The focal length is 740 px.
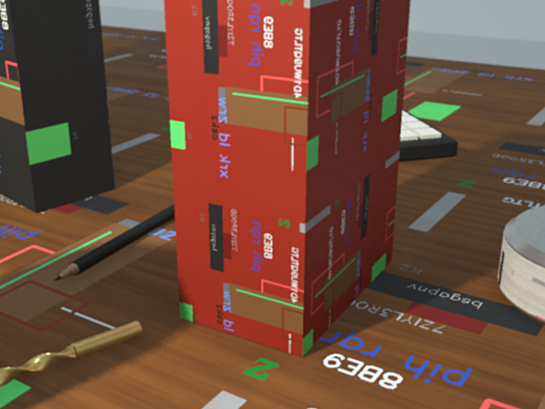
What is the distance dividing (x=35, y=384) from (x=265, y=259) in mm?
109

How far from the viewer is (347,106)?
1.031ft

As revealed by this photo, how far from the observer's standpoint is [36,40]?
0.439 m

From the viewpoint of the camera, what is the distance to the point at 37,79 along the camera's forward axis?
44.6cm

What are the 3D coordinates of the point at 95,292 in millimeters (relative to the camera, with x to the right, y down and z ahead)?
(-90, 45, 375)

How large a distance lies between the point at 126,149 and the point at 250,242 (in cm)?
30.5

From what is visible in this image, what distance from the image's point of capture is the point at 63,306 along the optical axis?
0.362 metres

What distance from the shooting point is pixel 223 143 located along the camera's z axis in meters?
0.305

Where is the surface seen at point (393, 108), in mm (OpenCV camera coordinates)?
(59, -47, 366)

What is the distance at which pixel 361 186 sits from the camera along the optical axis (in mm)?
347

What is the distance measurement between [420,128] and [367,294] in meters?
0.249

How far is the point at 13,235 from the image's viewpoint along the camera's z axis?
0.439m

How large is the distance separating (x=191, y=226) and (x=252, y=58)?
0.084 m

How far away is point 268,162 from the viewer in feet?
0.976

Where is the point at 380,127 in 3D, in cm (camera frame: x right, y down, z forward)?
(5.1, -3.6, 35.4)

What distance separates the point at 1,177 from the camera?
1.614 feet

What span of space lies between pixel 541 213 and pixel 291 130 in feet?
0.539
